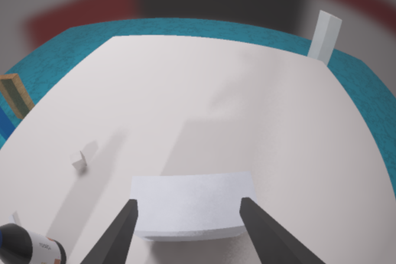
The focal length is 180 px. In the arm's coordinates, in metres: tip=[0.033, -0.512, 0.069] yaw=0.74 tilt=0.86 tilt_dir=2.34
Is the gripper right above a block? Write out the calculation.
Block: pixel (190, 206)
Spot straight below the gripper: (188, 220)
Gap right in the image: about 0.003 m
Gap up in the image: about 0.014 m
Image right, in the arm's axes = (cos(yaw), sin(yaw)) = (cos(0.74), sin(0.74)) = (0.738, 0.674)
Image up, in the arm's axes = (-sin(yaw), cos(yaw)) = (-0.674, 0.738)
Move = gap right * image right + gap up * image up = 0.003 * (0.738, 0.674) + 0.014 * (-0.674, 0.738) = (-0.007, 0.012) m
Target = tip + move = (0.033, -0.512) + (-0.007, 0.012) = (0.026, -0.500) m
Distance to move = sqrt((-0.007)^2 + 0.012^2) = 0.014 m
Lined up (within 0.02 m)? 0.014 < 0.02, so yes
